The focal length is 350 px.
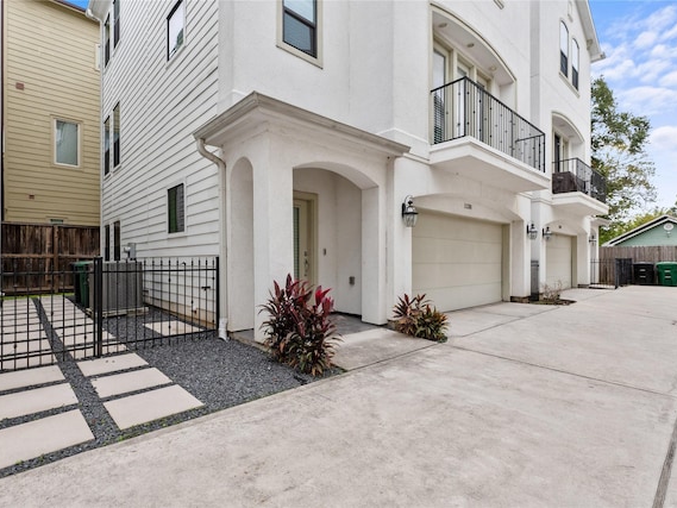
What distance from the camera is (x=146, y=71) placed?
8.11m

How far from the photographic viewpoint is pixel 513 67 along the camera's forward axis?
9135 millimetres

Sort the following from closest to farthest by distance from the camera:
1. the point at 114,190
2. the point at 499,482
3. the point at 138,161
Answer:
1. the point at 499,482
2. the point at 138,161
3. the point at 114,190

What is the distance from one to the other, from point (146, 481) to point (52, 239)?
11.0 meters

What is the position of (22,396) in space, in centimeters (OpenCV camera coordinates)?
(-279, 126, 304)

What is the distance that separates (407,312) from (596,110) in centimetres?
2187

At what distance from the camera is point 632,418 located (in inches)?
114

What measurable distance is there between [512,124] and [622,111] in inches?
692

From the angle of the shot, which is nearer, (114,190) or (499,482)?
(499,482)

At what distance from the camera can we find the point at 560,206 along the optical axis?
451 inches

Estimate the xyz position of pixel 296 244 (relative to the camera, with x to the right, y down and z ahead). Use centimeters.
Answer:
(-79, -18, 667)

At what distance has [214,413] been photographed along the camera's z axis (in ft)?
9.20

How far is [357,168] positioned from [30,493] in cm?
487

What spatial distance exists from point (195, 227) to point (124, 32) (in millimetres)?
7369

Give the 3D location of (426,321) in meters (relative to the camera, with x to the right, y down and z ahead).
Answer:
(1.35, 1.04, 5.47)

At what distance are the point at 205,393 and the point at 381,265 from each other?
3.51m

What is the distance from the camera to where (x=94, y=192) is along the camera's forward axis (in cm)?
1138

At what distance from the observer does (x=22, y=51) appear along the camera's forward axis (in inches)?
401

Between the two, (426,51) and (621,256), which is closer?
(426,51)

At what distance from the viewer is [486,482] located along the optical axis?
6.62ft

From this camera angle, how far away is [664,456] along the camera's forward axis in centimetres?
233

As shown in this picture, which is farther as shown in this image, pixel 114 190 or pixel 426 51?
pixel 114 190

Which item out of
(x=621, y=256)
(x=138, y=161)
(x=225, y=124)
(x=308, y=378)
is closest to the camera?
(x=308, y=378)
